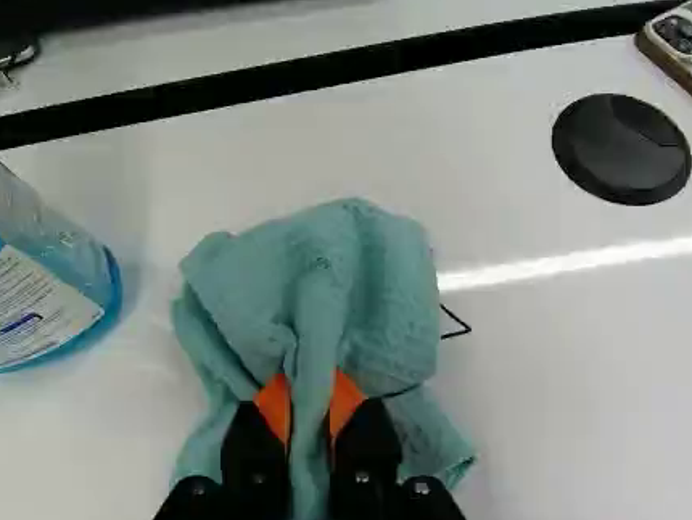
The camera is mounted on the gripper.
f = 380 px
### Find the depth of the gathered green towel at (359, 268). [millimeters]
170 mm

### Find the depth of pixel (97, 448). [millimeters]
189 mm

### Find the depth of pixel (92, 499). [millimeters]
177 mm

### Find the depth of pixel (39, 297). [millimeters]
165 mm

### Find the depth of pixel (327, 420). [millimeters]
125 mm

### Find the depth of pixel (12, 335). [millimeters]
168 mm

### Tell me whether pixel (90, 36) is closer to the camera than pixel (152, 206). Return a boolean.
false

### Estimate how far pixel (327, 420) lies from the gathered green towel at (359, 268) in the physical scene. [millimeters]
69 mm

